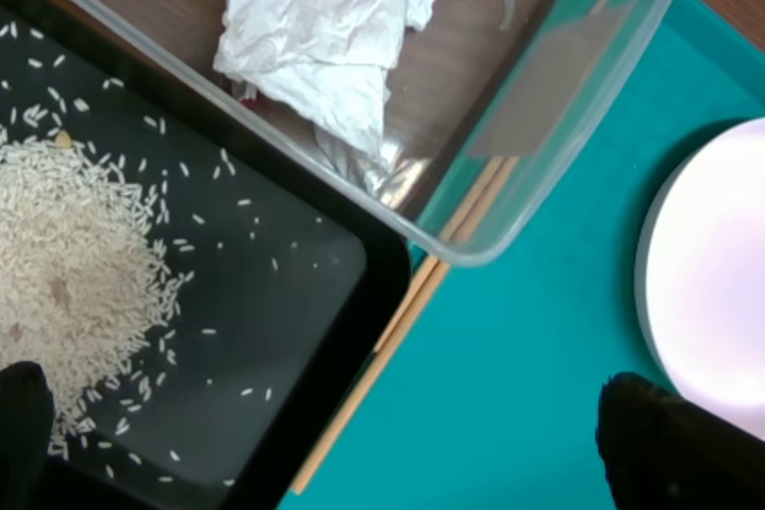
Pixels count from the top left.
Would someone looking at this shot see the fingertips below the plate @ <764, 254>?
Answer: Yes.
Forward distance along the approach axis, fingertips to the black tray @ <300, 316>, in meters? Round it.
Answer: About 0.16 meters.
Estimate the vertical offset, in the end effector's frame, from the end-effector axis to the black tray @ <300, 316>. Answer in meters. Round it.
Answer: Down: 0.11 meters.
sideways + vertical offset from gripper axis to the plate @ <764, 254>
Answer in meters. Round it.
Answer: Right: 0.26 meters, down: 0.11 meters.
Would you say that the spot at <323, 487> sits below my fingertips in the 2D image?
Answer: Yes.
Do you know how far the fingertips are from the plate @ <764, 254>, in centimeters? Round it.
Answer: About 36 centimeters.
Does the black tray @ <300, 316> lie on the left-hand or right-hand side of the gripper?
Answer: Left.
